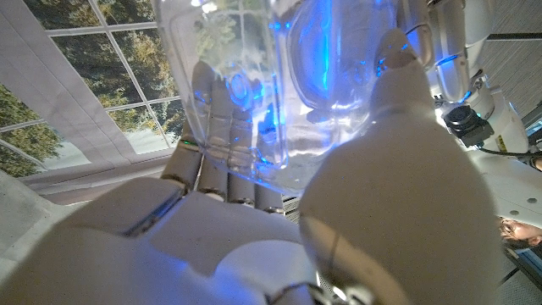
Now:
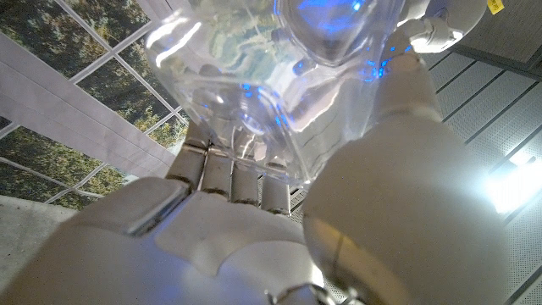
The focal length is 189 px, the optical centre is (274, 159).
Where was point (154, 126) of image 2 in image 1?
[119, 107]
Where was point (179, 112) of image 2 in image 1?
[152, 105]
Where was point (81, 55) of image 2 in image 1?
[71, 17]
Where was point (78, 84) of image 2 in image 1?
[53, 38]
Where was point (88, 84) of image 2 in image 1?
[65, 43]
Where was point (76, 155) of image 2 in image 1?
[12, 100]
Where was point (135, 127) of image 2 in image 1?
[97, 100]
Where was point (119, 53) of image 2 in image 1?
[113, 32]
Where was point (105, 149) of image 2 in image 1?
[51, 107]
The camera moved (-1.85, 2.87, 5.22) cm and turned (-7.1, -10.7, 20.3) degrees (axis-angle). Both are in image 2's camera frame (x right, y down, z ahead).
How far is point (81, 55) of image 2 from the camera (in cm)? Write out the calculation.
Match in image 1: (71, 17)
Lens distortion: small, but non-square pixels can throw off triangulation
Estimated depth ~ 42.8 cm
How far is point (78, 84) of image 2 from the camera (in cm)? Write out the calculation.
Match in image 1: (53, 38)
Lens distortion: small, but non-square pixels can throw off triangulation
Estimated depth ~ 45.6 cm
